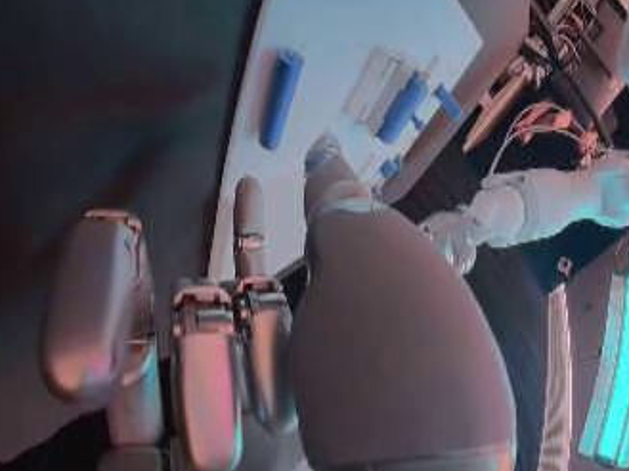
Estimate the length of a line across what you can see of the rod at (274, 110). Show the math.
Actual span ≈ 4.9 cm
Edges: (264, 146), (293, 51)
Span in pixels = √((293 − 264)² + (146 − 51)²) = 99 px
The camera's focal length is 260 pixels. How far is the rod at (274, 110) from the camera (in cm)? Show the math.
Depth = focal length × actual span ÷ span in pixels = 260 × 4.9 ÷ 99 = 12.9 cm
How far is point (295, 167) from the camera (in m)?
0.219
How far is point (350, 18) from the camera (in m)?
0.132
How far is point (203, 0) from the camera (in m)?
0.081
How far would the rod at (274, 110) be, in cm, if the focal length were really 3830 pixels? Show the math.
Depth = focal length × actual span ÷ span in pixels = 3830 × 4.9 ÷ 99 = 189.6 cm
